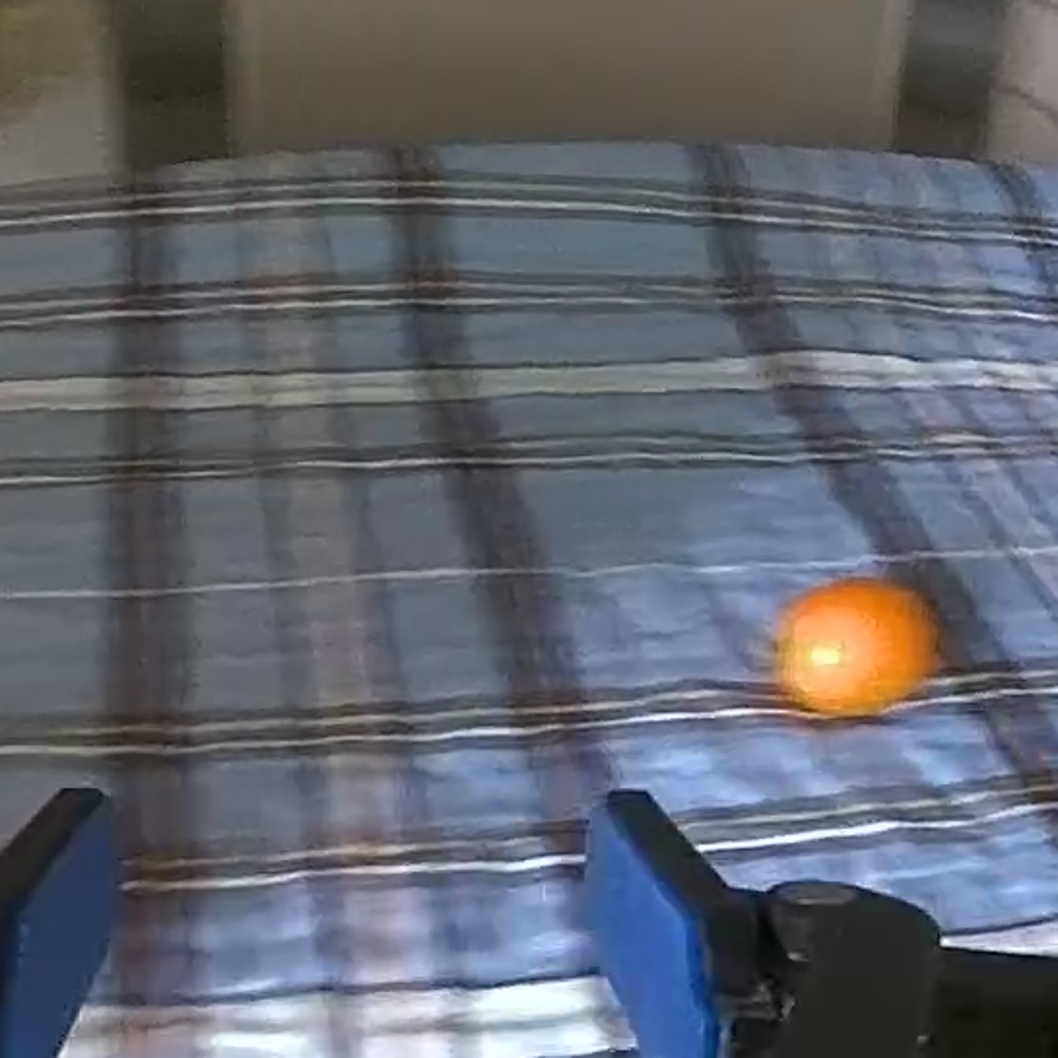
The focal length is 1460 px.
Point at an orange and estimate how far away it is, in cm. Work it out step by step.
Location: (860, 645)
Opposite edges: (857, 579), (857, 715)
Size in the image = 715 − 579 = 136 px
True size ≈ 2.9 cm
Depth = focal length × true size ÷ size in the image = 1460 × 2.9 ÷ 136 = 31.1 cm
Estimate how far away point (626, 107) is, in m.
0.602
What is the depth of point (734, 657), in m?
0.323
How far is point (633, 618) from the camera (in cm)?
33.5
